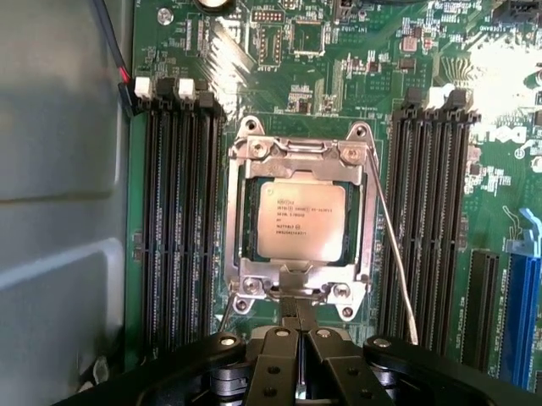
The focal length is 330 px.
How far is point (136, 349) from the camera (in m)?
0.179
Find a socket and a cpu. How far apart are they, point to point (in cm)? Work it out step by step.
Socket: at (295, 150), depth ≈ 16.5 cm
Cpu: at (301, 222), depth ≈ 16.5 cm
Difference across the image ≈ 3.5 cm
Depth difference = 16.5 − 16.5 = 0.0 cm
Distance = √(difference across the image² + depth difference²) = √(3.5² + 0.0²) = 3.5 cm
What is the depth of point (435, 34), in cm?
16.5
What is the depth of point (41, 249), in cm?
11.5
